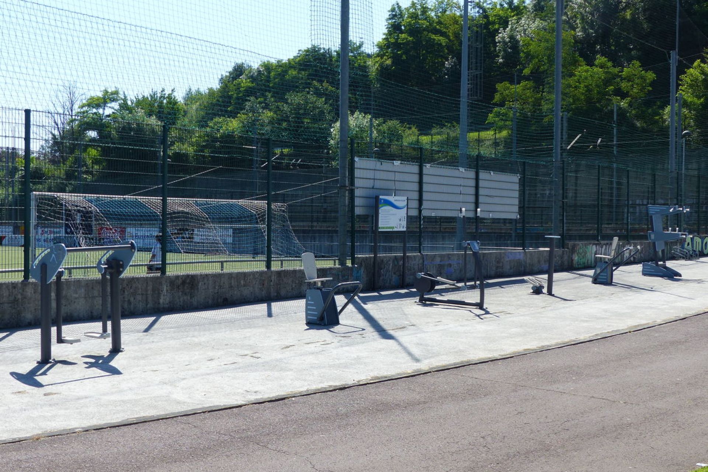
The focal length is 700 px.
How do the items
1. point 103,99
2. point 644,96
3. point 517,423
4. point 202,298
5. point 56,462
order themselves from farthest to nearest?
1. point 644,96
2. point 103,99
3. point 202,298
4. point 517,423
5. point 56,462

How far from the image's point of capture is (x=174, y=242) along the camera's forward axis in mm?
14859

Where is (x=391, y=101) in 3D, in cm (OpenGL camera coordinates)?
(117, 418, -2164)

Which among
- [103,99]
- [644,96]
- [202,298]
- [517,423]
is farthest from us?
[644,96]

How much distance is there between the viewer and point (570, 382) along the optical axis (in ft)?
23.0

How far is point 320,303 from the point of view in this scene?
34.1ft

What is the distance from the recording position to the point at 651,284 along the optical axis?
17.0m

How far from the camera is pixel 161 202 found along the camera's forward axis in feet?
42.3

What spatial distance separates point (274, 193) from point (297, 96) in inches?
108

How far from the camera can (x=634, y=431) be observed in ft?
17.5

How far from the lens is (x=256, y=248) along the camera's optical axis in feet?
54.9

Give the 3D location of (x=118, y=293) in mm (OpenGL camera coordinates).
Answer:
(-2766, -678, -8195)

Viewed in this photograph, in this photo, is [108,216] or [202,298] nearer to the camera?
[202,298]

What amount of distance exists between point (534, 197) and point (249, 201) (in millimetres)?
11942

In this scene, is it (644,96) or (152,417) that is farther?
(644,96)

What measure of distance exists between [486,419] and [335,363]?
8.35 ft

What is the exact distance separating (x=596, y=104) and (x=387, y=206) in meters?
44.4

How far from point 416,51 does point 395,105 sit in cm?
4049

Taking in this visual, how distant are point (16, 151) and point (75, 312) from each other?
8.18ft

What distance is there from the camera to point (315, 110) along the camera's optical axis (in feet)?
54.6

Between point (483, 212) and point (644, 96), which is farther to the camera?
point (644, 96)

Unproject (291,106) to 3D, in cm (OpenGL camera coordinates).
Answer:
(-148, 310, -1662)

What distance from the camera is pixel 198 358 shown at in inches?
317
